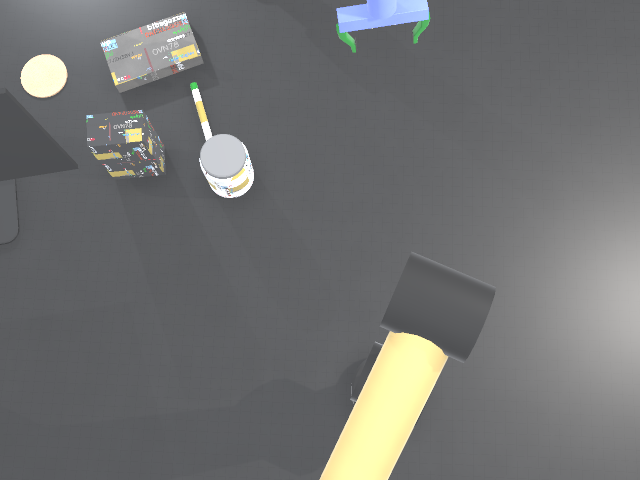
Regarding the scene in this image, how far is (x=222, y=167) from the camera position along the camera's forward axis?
4.621ft

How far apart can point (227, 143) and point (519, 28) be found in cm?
63.0

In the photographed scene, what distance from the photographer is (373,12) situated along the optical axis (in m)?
1.171

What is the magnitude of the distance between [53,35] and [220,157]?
484 millimetres

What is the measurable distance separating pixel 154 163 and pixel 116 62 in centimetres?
23.6

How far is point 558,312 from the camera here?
57.37 inches

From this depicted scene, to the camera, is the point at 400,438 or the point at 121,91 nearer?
the point at 400,438

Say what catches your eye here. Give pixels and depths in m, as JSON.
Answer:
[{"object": "box", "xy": [126, 144], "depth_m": 1.370}, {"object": "jar", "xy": [226, 165], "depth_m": 1.409}]

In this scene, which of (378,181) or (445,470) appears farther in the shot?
(378,181)

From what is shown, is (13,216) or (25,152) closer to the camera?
(25,152)

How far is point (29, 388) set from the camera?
1.445 metres

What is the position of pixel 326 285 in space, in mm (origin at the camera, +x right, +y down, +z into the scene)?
(12, 83, 1478)

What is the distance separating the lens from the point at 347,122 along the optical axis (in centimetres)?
155.3

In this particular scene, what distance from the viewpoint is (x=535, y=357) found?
143.9 cm

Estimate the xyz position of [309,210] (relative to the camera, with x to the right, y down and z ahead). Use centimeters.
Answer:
(-2.0, -5.5, 151.3)

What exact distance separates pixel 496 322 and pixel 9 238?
90.5 cm

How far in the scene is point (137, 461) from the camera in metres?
1.411

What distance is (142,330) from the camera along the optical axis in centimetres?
146.6
